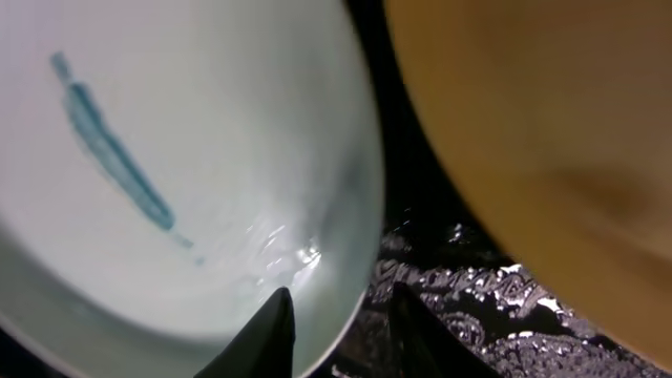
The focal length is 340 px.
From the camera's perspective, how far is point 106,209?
0.127m

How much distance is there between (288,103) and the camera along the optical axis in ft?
0.306

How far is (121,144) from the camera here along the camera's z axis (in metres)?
0.113

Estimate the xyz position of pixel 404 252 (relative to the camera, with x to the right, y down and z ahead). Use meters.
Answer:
(0.022, 0.020, 0.104)

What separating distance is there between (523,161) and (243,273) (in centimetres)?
9.4

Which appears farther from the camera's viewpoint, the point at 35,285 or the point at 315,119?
the point at 35,285

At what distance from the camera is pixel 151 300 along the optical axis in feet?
0.452

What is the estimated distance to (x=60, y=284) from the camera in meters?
0.148

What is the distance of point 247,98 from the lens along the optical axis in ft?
0.314

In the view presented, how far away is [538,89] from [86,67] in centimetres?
12.7

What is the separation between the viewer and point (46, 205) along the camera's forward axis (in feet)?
0.445

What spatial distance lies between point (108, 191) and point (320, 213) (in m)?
0.082

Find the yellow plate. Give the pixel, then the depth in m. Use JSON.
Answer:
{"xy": [546, 137], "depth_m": 0.076}

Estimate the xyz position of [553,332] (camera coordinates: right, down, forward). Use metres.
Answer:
(0.061, 0.040, 0.094)

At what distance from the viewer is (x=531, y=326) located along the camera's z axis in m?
0.096

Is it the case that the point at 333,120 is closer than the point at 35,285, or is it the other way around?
the point at 333,120

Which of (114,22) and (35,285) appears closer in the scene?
(114,22)

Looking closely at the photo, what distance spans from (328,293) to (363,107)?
0.183 ft
